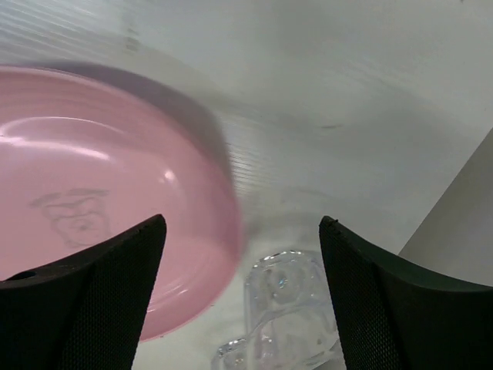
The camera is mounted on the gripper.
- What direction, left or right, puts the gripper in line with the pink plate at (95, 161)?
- It's left for the pink plate at (95, 161).
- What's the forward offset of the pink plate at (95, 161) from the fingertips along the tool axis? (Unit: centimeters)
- That'd be 3.7 centimeters.
